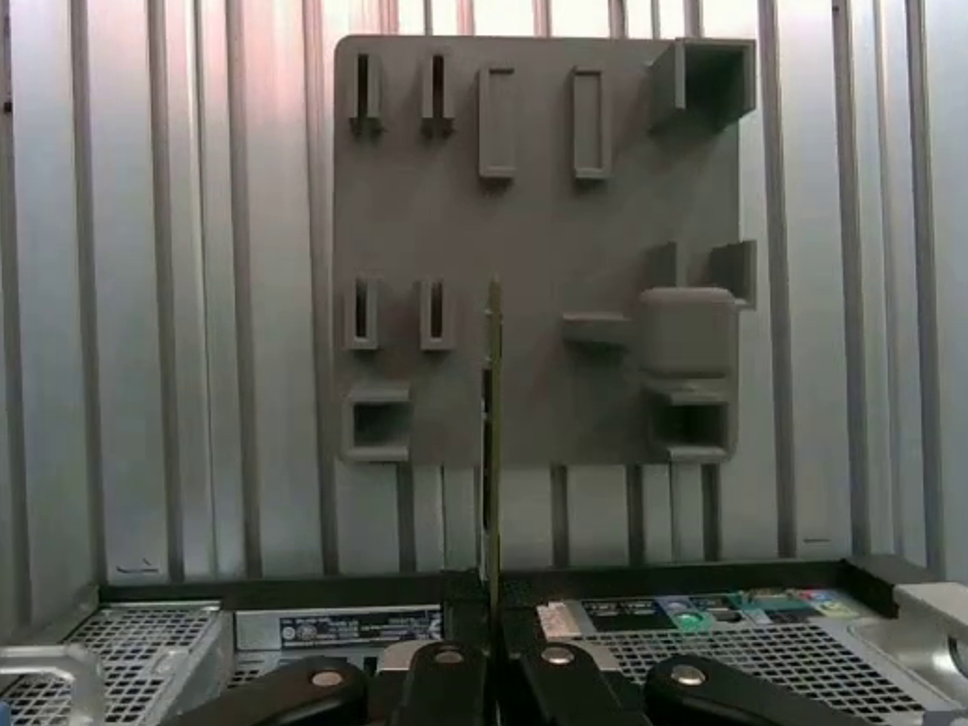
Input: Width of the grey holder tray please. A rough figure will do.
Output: The physical width of the grey holder tray comes out to 20 cm.
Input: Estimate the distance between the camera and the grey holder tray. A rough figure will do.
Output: The depth of the grey holder tray is 37 cm.
